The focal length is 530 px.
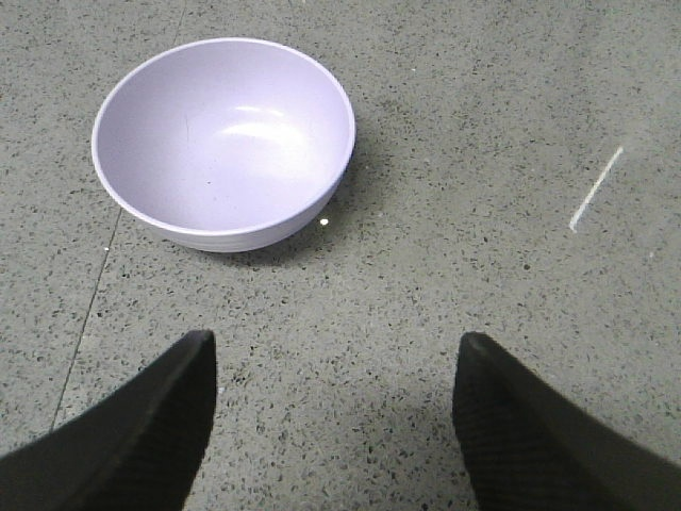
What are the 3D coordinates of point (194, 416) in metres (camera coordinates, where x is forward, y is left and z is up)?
(0.100, 0.027, -0.033)

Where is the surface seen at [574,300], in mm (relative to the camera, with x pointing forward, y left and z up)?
(290, -127, -34)

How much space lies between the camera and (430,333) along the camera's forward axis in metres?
0.278

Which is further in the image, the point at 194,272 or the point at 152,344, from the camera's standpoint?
the point at 194,272

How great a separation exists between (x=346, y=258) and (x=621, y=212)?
16.9 centimetres

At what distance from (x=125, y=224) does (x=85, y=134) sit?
7.9 cm

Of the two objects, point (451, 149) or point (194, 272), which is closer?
point (194, 272)

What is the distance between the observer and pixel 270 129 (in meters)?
0.326

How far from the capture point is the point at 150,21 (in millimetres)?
402

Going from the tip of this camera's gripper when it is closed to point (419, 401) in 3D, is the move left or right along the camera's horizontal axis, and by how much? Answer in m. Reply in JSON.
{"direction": "right", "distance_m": 0.039}

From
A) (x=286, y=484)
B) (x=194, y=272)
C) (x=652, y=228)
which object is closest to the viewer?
(x=286, y=484)

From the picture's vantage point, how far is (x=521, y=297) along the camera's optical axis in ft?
0.951

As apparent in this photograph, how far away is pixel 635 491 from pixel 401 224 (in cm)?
25.3

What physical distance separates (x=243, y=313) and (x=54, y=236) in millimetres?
120

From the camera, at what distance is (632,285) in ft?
0.968

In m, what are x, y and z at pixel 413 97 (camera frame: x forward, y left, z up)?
(0.367, -0.051, 0.098)

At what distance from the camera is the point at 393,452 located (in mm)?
247

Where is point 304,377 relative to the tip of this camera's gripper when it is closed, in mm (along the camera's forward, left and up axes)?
(144, 18, -39)

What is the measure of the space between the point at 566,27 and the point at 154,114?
0.313 metres

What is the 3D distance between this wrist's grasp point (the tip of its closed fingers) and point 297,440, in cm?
14.6

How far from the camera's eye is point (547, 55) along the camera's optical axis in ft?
1.289

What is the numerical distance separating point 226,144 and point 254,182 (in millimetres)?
33

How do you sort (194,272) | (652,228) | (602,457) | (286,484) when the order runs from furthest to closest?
(652,228) > (194,272) > (286,484) > (602,457)

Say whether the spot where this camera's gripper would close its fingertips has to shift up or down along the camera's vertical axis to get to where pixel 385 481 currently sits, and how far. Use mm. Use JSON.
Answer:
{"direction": "down", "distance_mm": 80}

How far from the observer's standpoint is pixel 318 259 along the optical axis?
29.8 centimetres

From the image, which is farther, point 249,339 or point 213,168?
point 213,168

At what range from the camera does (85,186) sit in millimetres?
321
